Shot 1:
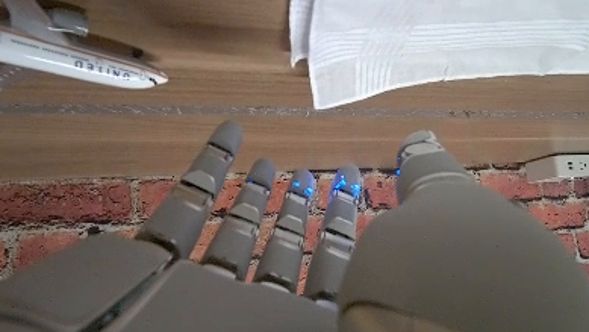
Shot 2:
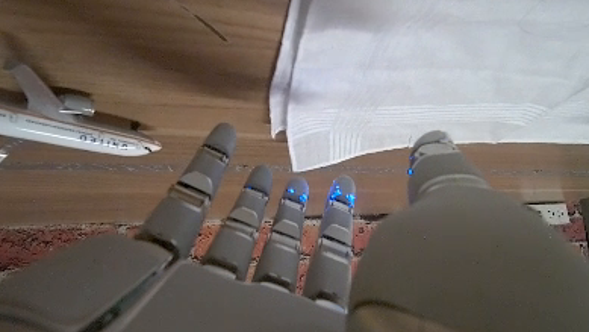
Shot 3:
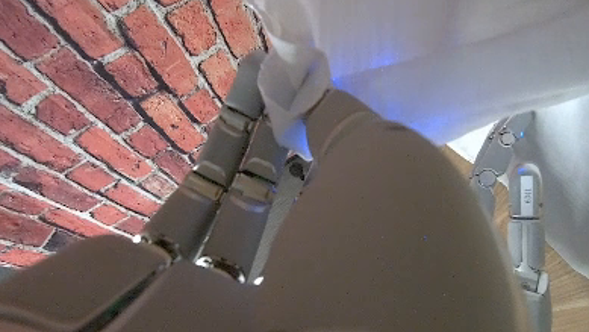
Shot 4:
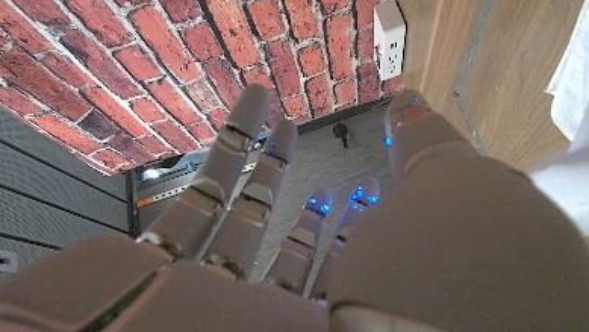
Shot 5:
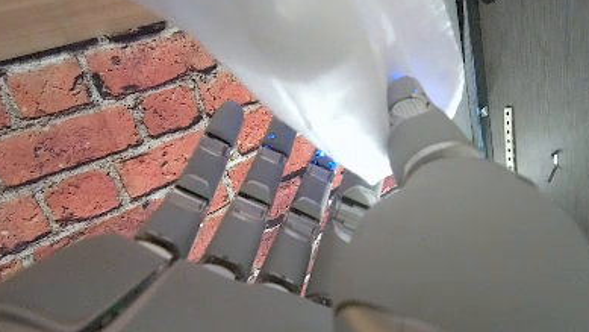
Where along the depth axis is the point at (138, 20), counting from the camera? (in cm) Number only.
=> 48.5
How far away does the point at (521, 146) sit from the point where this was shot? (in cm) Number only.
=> 176.9
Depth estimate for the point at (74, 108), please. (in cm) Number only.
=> 48.6
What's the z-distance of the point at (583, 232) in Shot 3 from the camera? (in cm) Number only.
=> 25.8
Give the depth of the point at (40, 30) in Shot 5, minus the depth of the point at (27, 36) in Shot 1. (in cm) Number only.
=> 21.6
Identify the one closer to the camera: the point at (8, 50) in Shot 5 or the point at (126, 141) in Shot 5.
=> point at (8, 50) in Shot 5
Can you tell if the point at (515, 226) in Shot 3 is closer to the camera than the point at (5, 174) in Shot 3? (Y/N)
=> Y
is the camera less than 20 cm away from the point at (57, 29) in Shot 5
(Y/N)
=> N
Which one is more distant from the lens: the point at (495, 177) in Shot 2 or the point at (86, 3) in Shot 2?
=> point at (495, 177) in Shot 2
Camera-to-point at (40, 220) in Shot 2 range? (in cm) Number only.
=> 47.6
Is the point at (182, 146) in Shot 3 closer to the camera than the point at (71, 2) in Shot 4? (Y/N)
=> N
